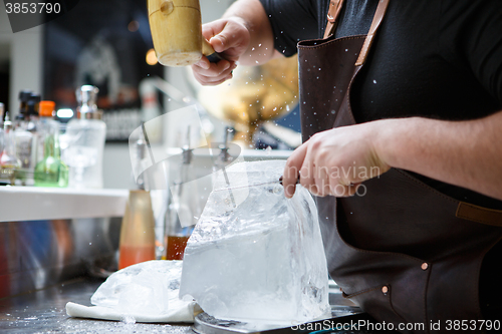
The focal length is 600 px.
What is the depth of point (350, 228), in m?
0.754
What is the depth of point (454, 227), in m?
0.677
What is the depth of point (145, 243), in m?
1.052
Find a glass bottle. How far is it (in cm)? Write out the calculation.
Position in the image: (182, 206)
Opposite edges: (175, 259), (189, 126)
Span in pixels = sqrt((189 - 175)**2 + (259 - 126)**2) = 134 px
Physical span ~ 26.6 cm
Distance = focal length * physical span / span in pixels = 600 * 26.6 / 134 = 119.1 cm
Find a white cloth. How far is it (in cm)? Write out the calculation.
Position in the image: (141, 296)
Opposite edges: (66, 304), (192, 298)
Span in pixels = sqrt((192 - 66)**2 + (304 - 298)**2) = 126 px
Physical span ~ 16.7 cm
Distance = focal length * physical span / span in pixels = 600 * 16.7 / 126 = 79.5 cm
